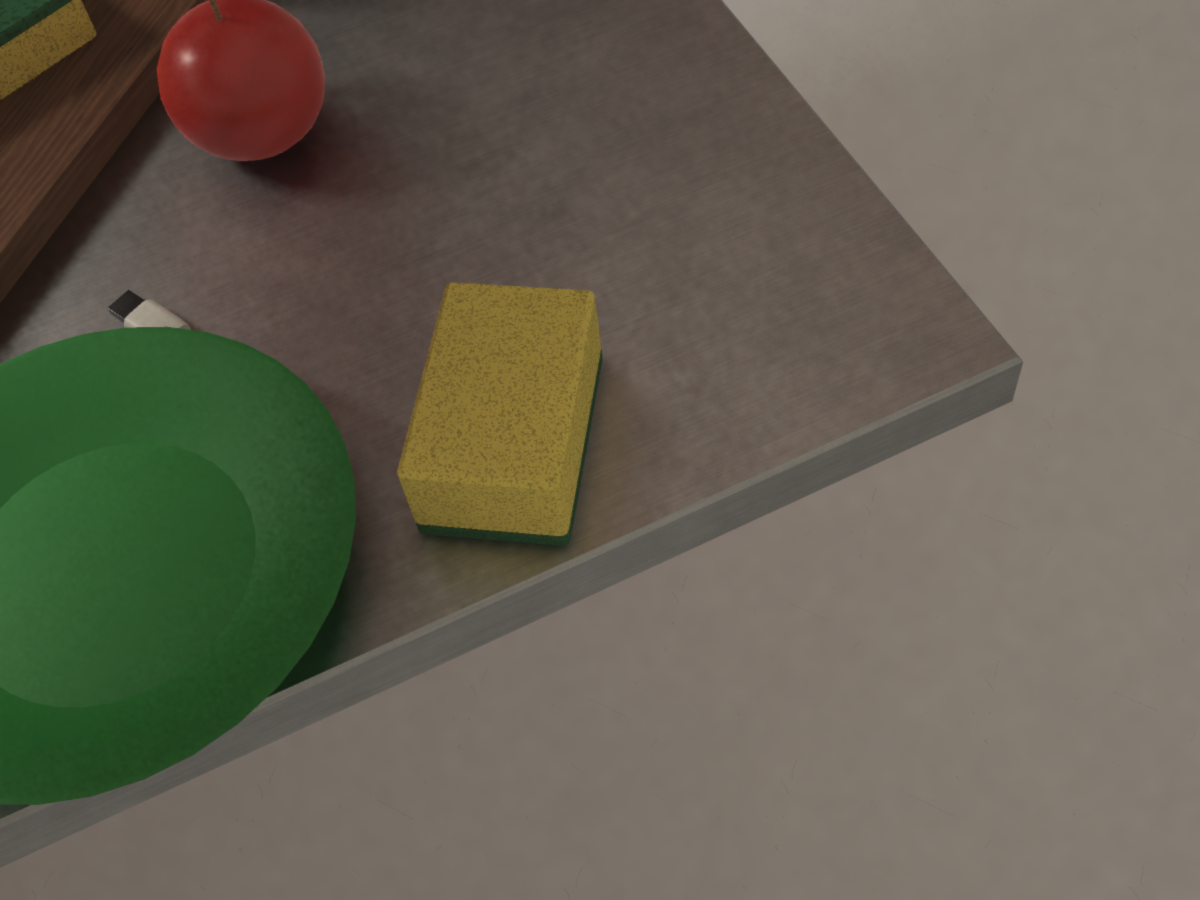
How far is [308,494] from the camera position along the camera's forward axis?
50.9cm

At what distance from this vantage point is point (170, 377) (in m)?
0.544

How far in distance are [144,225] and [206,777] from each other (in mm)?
676

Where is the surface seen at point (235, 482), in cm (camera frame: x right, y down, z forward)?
(-13.6, 1.2, 52.8)

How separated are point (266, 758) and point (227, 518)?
0.703 metres

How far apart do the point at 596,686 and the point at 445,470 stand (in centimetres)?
72.9

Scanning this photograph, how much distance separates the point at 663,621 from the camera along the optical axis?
1209 mm

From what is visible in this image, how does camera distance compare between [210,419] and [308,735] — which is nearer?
[210,419]

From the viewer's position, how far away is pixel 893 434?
535 millimetres

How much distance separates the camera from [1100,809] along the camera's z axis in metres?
1.090

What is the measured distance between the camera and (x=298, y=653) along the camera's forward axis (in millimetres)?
465

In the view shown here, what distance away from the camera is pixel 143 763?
1.476 feet

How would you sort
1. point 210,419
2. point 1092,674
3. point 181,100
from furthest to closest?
point 1092,674
point 181,100
point 210,419

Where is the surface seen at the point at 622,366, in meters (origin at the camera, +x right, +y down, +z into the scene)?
(0.009, -0.032, 0.548)

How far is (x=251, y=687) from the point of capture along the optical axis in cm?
46.3

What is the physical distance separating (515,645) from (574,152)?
2.186 feet

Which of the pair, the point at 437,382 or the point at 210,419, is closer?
the point at 437,382
